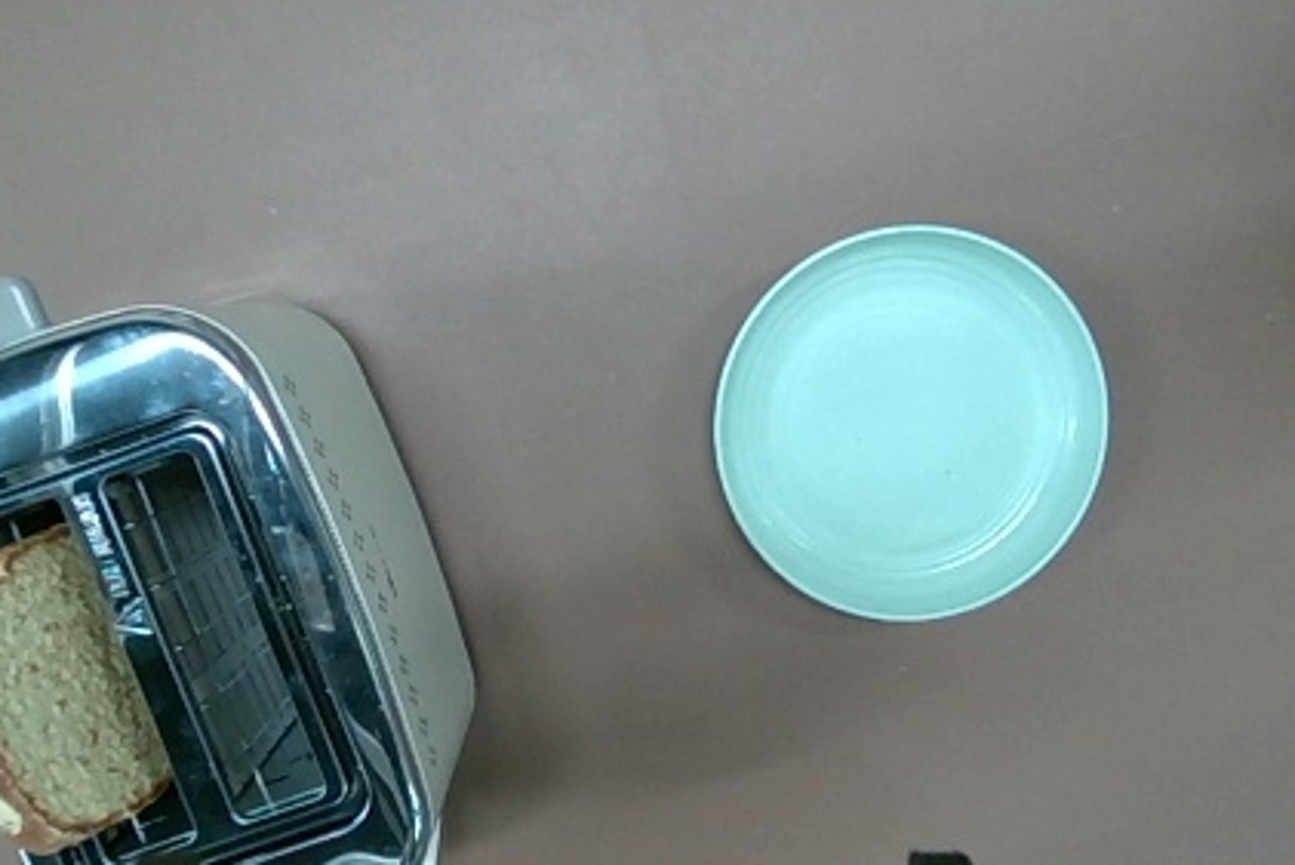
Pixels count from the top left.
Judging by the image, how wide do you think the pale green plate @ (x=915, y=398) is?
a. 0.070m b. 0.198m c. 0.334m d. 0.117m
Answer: b
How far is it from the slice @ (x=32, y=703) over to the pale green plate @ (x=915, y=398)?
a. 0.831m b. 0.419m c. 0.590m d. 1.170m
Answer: b
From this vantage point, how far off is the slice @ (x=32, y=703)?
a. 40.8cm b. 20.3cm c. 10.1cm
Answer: a
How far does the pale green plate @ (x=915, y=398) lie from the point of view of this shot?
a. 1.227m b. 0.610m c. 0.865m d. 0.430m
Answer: b
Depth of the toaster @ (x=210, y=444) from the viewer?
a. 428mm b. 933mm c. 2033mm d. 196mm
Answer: a
